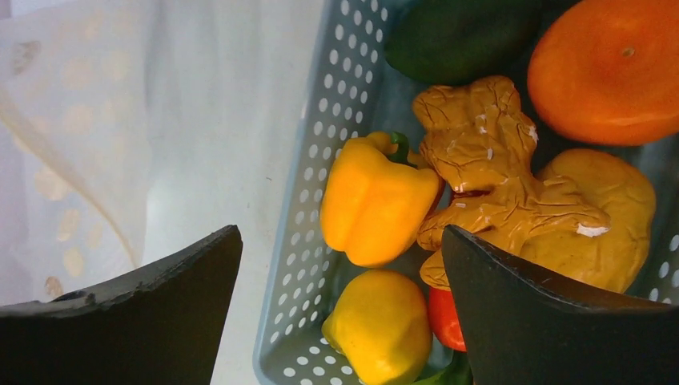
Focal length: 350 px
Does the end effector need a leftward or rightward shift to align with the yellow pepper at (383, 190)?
Right
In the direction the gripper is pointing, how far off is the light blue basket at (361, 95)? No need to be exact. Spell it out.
Five inches
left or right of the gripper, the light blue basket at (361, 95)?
Right
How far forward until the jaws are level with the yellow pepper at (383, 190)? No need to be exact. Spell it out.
Two inches
